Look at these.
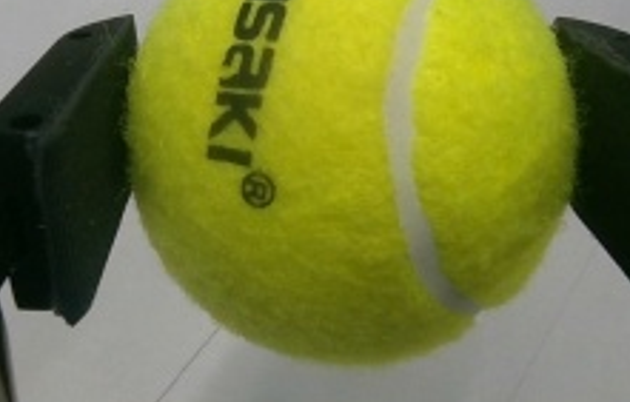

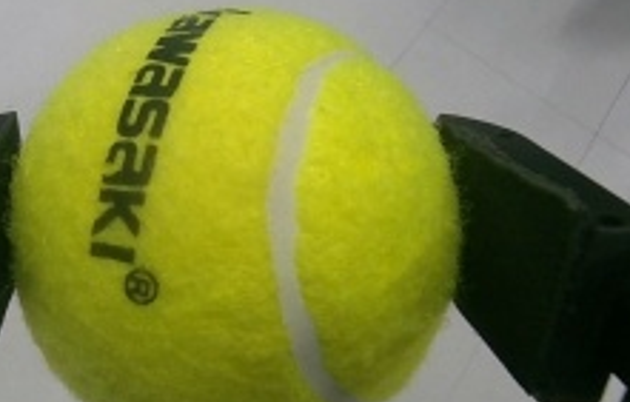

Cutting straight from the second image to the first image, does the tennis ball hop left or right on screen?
right

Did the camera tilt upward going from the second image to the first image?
no

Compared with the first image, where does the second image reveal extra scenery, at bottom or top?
top

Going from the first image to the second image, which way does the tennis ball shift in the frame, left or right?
left

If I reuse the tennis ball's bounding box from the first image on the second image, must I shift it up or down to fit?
down

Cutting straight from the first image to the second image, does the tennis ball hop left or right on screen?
left

